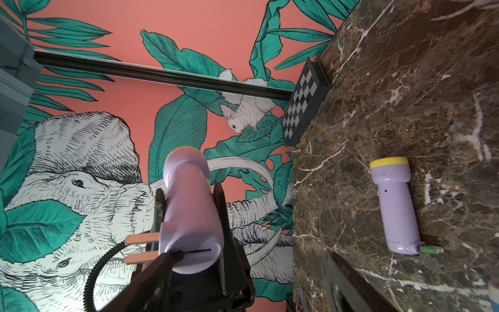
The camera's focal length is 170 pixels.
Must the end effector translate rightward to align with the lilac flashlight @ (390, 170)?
Yes.
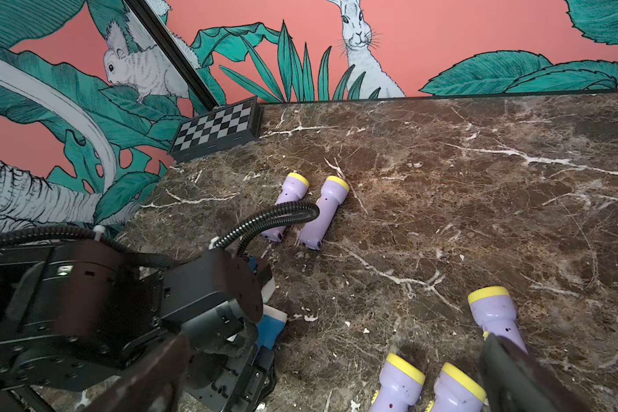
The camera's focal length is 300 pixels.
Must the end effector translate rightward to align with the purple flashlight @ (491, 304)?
Yes.
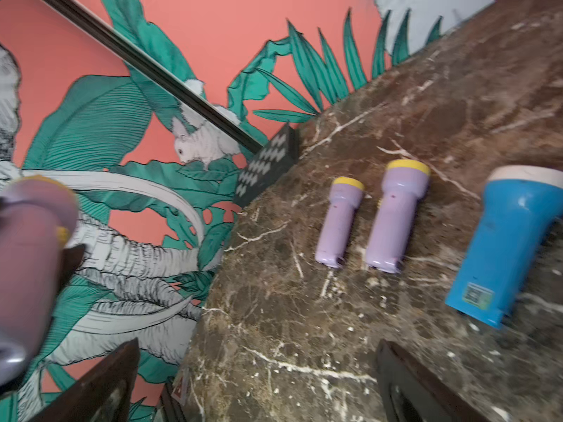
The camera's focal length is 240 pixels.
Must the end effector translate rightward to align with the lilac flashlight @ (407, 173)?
Yes.
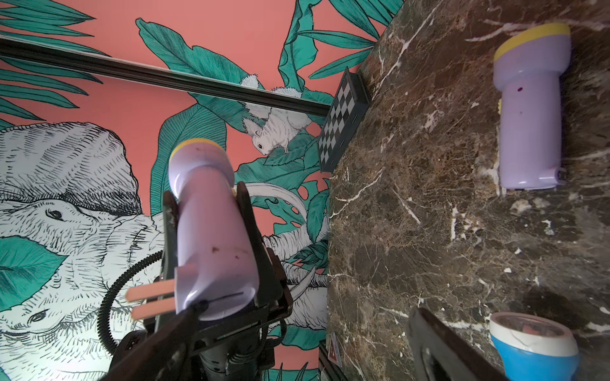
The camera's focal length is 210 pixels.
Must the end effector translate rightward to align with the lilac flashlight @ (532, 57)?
Yes.
